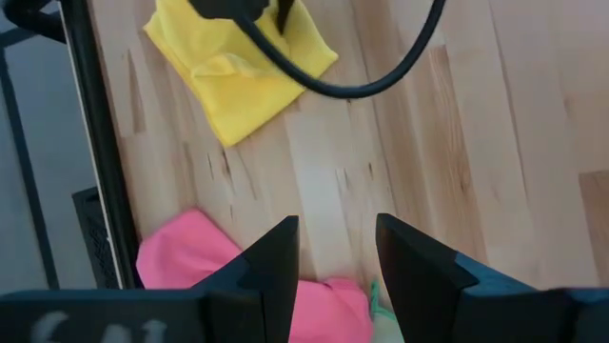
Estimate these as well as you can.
(1) Camera view: the pink cloth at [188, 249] left or right of the gripper? Reply in plain English.
Solution: I'd say left.
(2) Compared with the jaws, is the yellow towel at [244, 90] on the left or the right? Reply in plain English.
Solution: It's left for the yellow towel.
(3) What forward advance puts the fingertips level with the pink cloth? Reply in plain English.
Solution: Around 8.4 inches to go.
